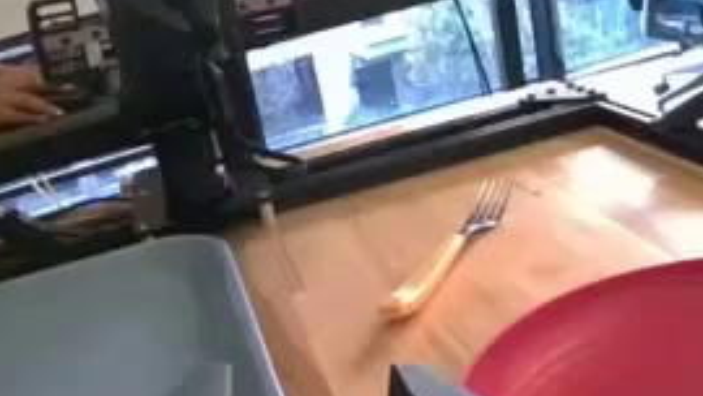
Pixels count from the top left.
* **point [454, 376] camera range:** 45.3 centimetres
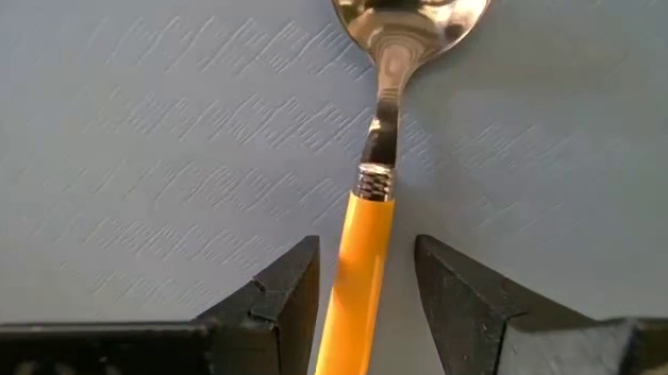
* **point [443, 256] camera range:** 8.8 centimetres
